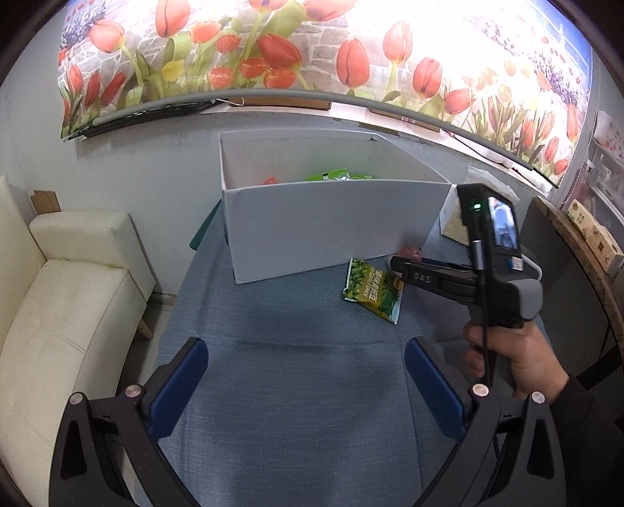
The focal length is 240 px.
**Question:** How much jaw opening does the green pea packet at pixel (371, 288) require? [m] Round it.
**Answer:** 0.07m.

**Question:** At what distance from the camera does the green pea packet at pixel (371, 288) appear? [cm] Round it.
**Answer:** 27cm.

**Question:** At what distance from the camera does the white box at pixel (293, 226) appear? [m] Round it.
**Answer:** 0.23m.

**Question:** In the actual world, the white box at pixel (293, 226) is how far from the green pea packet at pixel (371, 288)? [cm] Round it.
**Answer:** 11cm.

